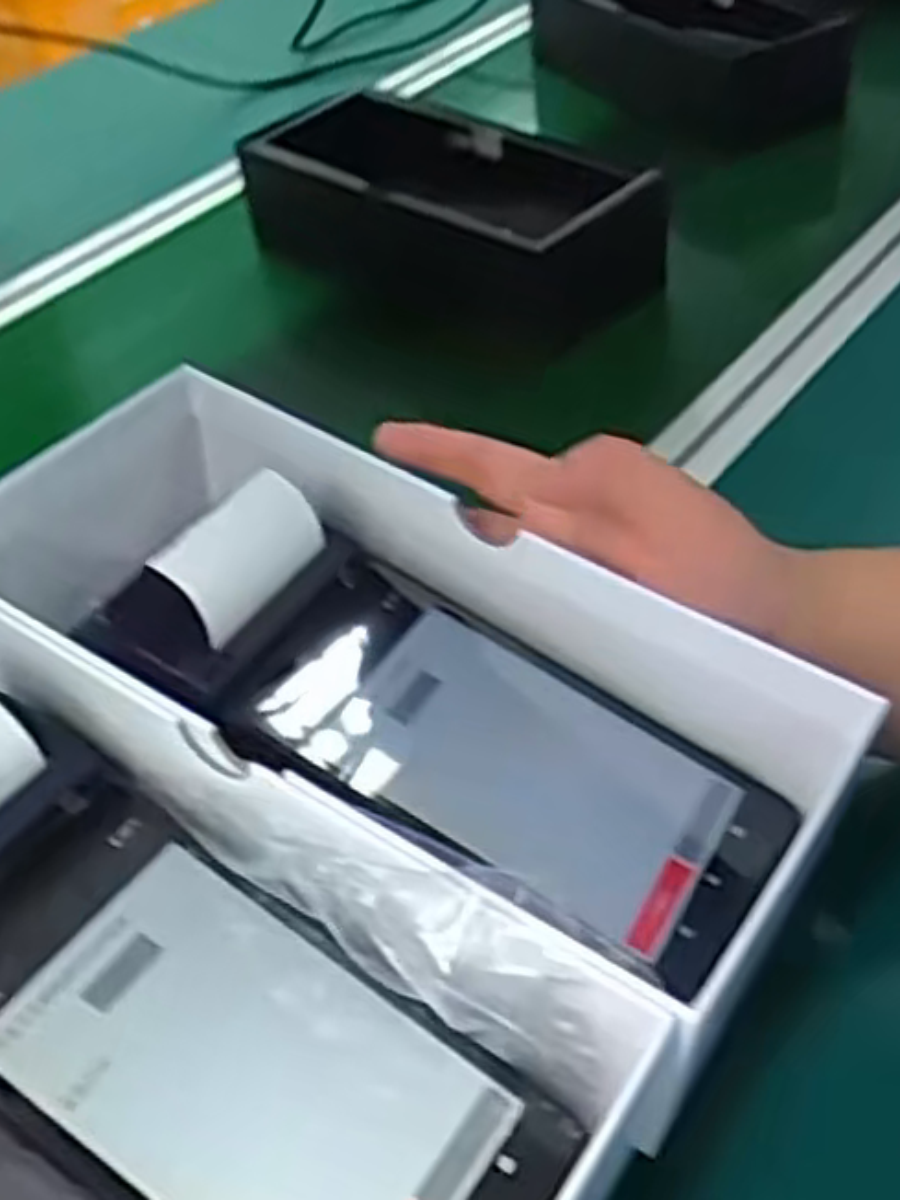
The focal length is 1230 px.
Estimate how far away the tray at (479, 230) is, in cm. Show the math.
Endpoints: (238, 146), (666, 274)
Physical span ≈ 28.0 cm
Span in the image = √((666 - 238)² + (274 - 146)²) = 447 px
Depth = focal length · physical span / span in the image = 1230 · 28.0 / 447 = 77.0 cm
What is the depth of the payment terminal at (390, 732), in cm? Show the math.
Endpoints: (157, 549), (739, 925)
Physical span ≈ 21.7 cm
Span in the image = √((739 - 157)² + (925 - 549)²) = 693 px
Depth = focal length · physical span / span in the image = 1230 · 21.7 / 693 = 38.5 cm
